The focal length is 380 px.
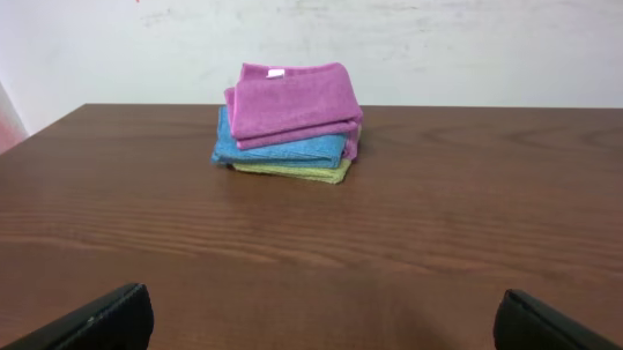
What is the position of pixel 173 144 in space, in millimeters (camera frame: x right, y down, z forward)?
(-199, -43, 547)

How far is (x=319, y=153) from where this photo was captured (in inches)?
16.04

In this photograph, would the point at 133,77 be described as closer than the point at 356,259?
No

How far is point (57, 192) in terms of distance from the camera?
0.462m

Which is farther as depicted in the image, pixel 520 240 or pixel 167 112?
pixel 167 112

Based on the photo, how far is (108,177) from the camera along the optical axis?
48.2cm

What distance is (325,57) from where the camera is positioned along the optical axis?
0.614m

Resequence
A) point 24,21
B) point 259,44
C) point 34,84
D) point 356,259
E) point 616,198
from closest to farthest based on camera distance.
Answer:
point 356,259 → point 616,198 → point 259,44 → point 24,21 → point 34,84

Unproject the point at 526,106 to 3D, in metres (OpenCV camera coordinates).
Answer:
(0.334, -0.106, 0.571)

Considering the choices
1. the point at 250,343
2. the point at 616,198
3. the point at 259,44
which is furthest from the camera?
the point at 259,44

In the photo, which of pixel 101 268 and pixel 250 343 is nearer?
pixel 250 343

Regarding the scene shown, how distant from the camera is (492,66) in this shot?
0.574m

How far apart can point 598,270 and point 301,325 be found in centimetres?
24.6

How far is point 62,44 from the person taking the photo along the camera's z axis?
68.6cm

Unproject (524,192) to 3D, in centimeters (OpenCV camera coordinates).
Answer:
(22.7, 1.9, 39.3)

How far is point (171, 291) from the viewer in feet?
1.041

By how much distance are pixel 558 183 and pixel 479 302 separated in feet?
0.675

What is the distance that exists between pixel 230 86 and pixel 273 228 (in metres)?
0.380

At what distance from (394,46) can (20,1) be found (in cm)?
65.0

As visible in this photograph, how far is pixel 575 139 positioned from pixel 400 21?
294mm

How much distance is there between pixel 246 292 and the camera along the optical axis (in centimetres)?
30.9

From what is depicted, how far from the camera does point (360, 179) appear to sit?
437mm

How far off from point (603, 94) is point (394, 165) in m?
0.387
